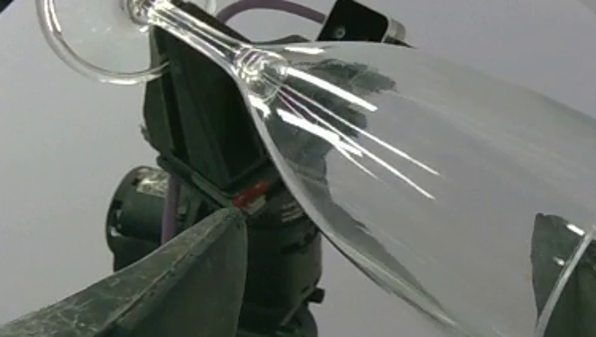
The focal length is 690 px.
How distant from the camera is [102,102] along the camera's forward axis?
86.9cm

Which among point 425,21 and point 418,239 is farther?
point 425,21

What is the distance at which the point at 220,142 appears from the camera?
301mm

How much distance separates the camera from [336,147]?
0.485 ft

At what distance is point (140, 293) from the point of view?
0.328 feet

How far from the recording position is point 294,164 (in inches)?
6.31

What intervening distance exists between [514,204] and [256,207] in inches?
8.09

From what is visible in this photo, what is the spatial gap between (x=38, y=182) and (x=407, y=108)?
79.1 cm

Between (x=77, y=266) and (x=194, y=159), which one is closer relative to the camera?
(x=194, y=159)

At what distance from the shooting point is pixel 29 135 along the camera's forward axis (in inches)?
34.21

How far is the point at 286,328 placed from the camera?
0.416 m

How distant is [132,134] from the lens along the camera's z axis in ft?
2.837

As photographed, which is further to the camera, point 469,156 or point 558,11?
point 558,11

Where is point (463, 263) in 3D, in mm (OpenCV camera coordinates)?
(31, 18, 127)

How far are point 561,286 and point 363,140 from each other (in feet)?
0.165

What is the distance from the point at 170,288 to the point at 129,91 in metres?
0.796

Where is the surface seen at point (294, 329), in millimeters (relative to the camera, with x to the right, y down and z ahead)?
(0, 96, 421)
